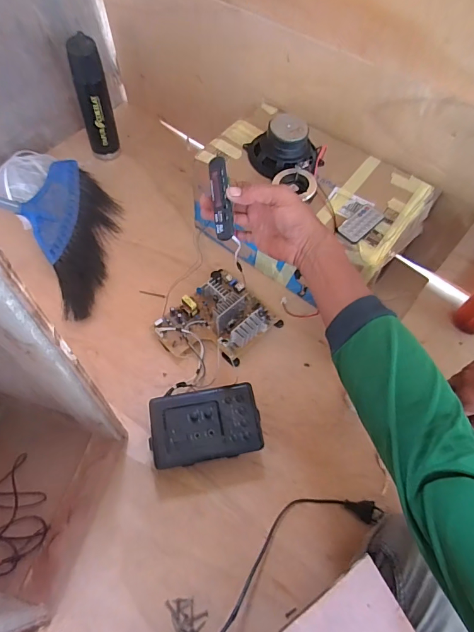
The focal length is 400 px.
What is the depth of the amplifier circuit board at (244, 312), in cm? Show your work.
Opposite edges: (216, 270), (280, 328)
True size ≈ 16.1 cm
Size in pixels = √((280 − 216)² + (328 − 270)²) = 86 px
Depth = focal length × true size ÷ size in pixels = 400 × 16.1 ÷ 86 = 74.9 cm
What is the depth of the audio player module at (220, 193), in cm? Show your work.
Opposite edges: (216, 156), (226, 240)
True size ≈ 10.7 cm
Size in pixels = √((226 − 216)² + (240 − 156)²) = 85 px
Depth = focal length × true size ÷ size in pixels = 400 × 10.7 ÷ 85 = 50.4 cm
